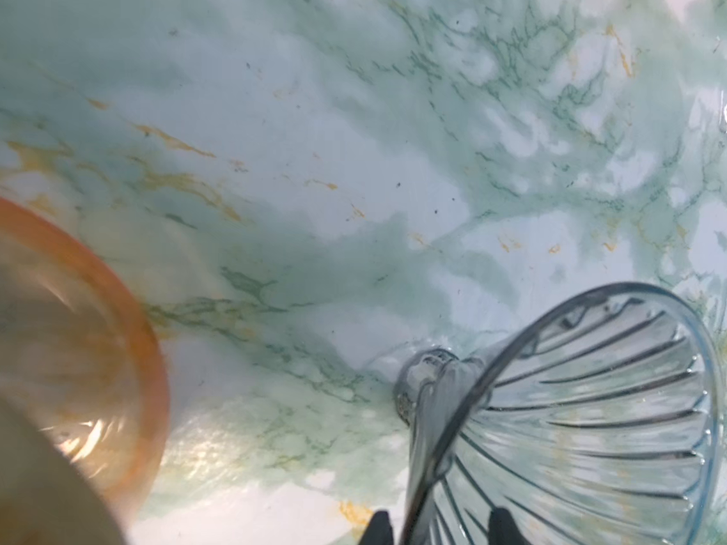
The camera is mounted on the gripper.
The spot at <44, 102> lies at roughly 120 millimetres from the camera.
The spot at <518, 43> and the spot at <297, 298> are 125 millimetres apart.
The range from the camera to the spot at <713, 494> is 256 millimetres.
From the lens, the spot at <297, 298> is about 147 millimetres away.
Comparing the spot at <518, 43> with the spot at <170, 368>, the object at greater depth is the spot at <518, 43>.
